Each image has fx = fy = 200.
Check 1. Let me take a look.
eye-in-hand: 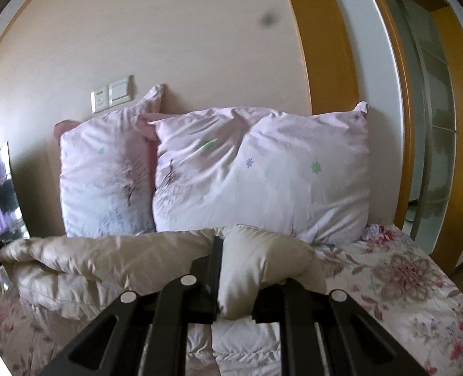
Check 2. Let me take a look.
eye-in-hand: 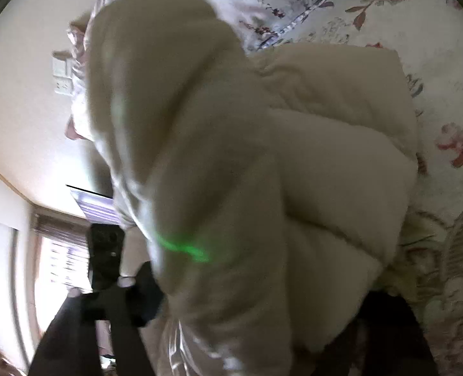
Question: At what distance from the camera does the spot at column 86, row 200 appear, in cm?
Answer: 93.8

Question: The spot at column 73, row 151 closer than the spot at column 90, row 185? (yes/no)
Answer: Yes.

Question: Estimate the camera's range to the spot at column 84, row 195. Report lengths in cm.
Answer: 86.9

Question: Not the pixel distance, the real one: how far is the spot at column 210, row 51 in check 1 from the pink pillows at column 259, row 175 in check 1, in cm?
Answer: 36.2

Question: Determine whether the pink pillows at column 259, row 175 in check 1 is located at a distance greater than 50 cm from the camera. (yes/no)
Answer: No.

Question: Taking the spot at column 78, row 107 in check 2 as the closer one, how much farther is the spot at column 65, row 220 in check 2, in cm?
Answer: 229.7

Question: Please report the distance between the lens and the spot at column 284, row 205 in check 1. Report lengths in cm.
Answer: 36.4

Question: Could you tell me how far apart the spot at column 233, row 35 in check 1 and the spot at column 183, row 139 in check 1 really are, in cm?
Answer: 32.5

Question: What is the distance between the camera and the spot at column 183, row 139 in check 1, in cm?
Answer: 40.8

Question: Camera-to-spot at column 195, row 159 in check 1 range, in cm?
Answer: 41.6

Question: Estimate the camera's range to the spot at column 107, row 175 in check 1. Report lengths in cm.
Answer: 44.1

